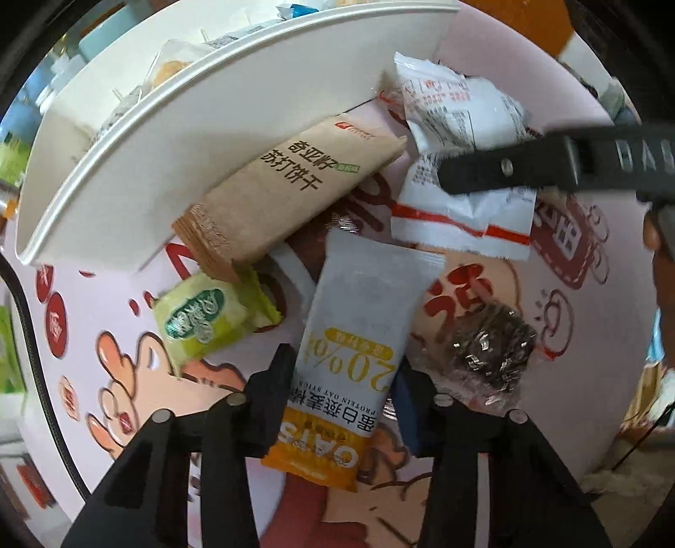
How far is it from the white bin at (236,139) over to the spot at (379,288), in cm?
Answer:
9.9
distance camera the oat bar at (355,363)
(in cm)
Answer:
10.0
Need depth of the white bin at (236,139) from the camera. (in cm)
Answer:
10.8
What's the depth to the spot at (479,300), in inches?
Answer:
5.1
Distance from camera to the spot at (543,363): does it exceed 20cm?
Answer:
No.
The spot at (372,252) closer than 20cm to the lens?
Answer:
Yes.
